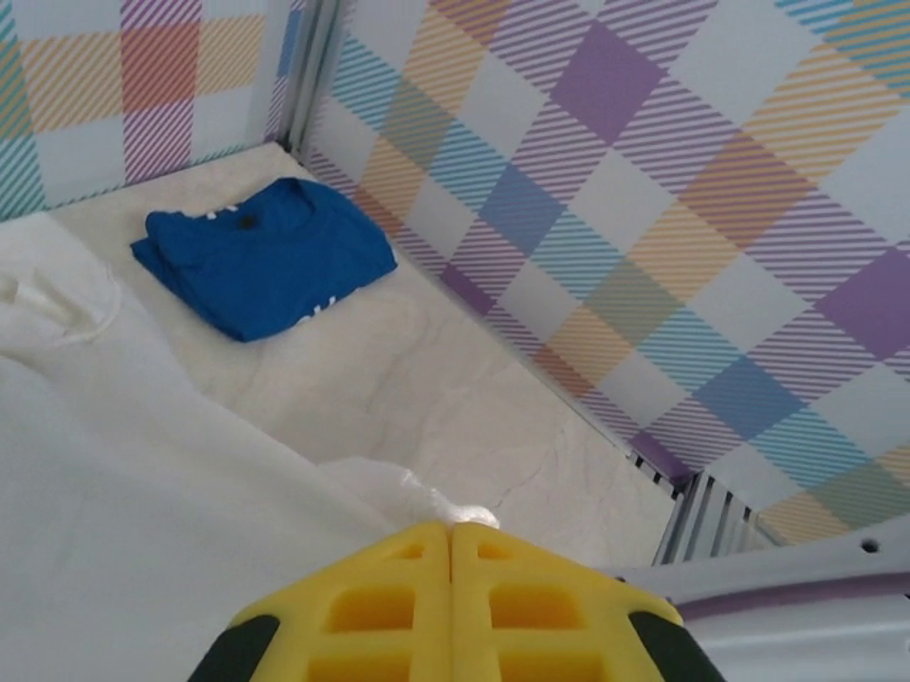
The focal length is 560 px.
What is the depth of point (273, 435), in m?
0.512
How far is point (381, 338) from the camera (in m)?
0.634
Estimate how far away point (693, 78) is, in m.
0.522
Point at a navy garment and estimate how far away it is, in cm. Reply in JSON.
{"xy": [258, 266], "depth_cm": 57.2}
